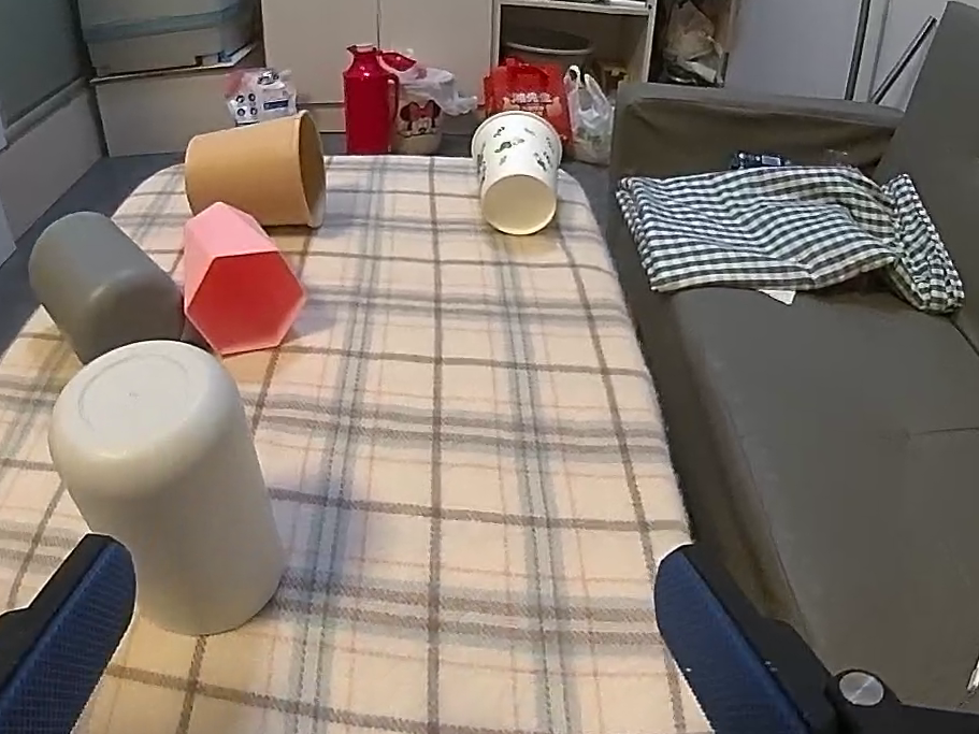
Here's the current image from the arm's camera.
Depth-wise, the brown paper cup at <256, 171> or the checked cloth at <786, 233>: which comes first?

The closer one is the brown paper cup.

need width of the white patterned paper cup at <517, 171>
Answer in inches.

Looks like 2.4 in.

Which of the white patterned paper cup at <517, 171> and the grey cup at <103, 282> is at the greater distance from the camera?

The white patterned paper cup is further away.

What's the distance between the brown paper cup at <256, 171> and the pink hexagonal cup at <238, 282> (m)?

Straight line: 0.124 m.

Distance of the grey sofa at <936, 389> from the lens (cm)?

Depth: 61.8 cm.

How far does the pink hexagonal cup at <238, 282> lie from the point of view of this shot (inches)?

Estimated at 13.8 in.

